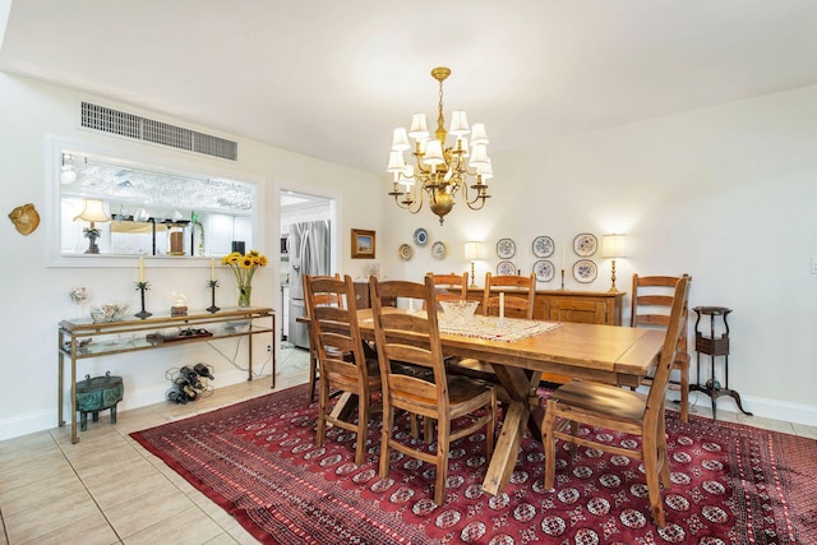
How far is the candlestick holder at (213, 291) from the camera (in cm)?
369.3
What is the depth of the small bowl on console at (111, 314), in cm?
289.8
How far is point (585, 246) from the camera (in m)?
4.004
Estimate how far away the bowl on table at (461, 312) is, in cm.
259.4
